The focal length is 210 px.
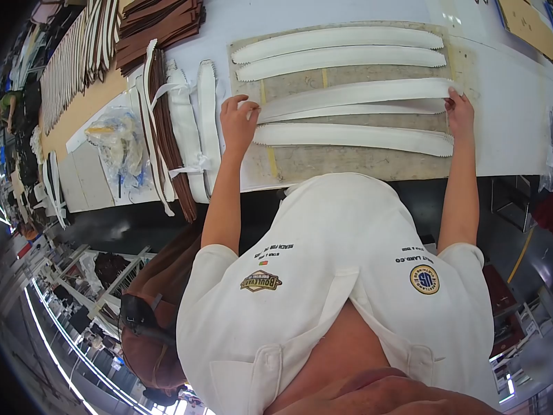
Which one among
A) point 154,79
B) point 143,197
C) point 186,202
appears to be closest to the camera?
point 154,79

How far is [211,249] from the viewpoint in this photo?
356mm

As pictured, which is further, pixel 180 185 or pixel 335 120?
pixel 180 185

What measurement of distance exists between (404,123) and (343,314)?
49.8cm

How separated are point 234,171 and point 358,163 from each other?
32.4 cm

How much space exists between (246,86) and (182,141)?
0.247 metres

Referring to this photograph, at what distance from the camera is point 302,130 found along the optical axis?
52.3 centimetres

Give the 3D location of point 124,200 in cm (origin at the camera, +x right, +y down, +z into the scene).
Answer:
(-67.6, -2.6, 76.4)

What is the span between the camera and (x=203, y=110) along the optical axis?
52.2 centimetres

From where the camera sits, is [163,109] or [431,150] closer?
[431,150]

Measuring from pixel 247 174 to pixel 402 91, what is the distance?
0.479 metres

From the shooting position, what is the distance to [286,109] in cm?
50.2

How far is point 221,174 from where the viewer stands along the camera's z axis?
45.6 centimetres

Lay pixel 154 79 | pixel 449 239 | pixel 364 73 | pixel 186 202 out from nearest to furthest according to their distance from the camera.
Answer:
pixel 449 239 → pixel 364 73 → pixel 154 79 → pixel 186 202

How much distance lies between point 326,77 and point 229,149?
29.6cm

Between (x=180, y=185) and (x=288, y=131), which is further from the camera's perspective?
(x=180, y=185)

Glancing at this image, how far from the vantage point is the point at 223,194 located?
44.6cm

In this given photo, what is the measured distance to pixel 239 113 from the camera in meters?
0.438

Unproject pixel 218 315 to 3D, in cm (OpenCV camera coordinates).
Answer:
(-6.8, 12.1, 21.3)

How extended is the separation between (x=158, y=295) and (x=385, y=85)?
1132mm

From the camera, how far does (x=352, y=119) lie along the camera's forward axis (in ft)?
1.586

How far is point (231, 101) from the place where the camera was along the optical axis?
0.437 meters

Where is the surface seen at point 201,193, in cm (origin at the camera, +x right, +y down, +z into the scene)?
(-23.8, -4.4, 64.6)
